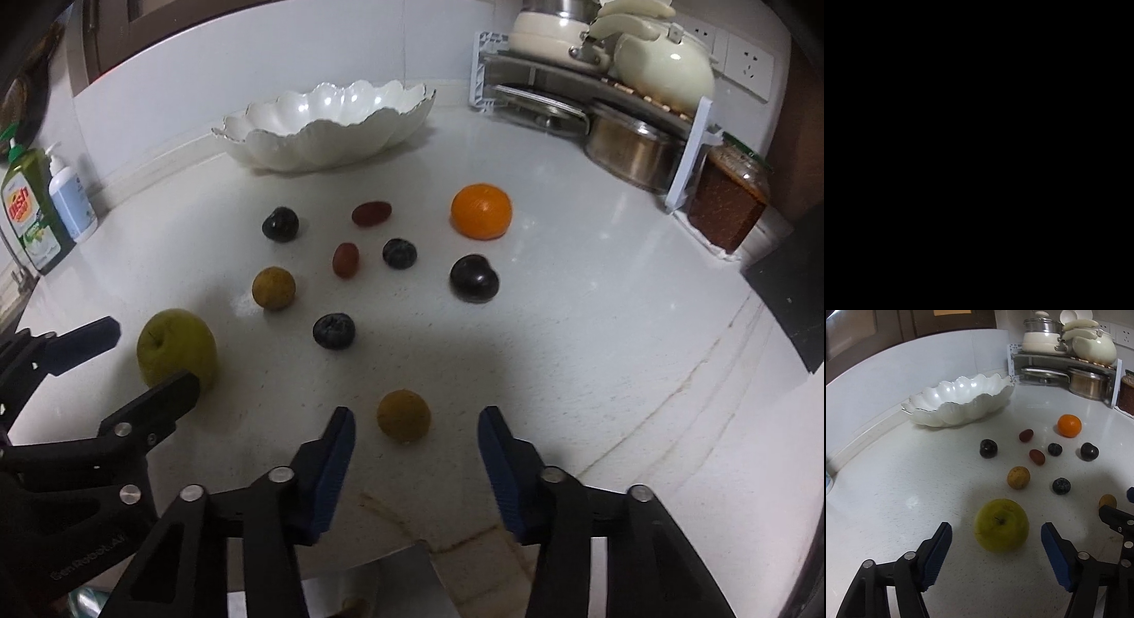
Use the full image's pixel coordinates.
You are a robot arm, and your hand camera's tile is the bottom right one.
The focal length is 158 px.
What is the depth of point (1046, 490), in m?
0.185
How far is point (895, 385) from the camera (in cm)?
32.4
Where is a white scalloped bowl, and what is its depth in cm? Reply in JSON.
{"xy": [959, 399], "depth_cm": 42.2}
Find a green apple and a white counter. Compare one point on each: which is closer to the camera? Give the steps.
Green apple: pixel (1001, 525), depth ~ 11.9 cm
White counter: pixel (895, 488), depth ~ 21.4 cm
Depths: 11.9 < 21.4
Closer to the camera: green apple
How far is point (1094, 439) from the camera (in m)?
0.250
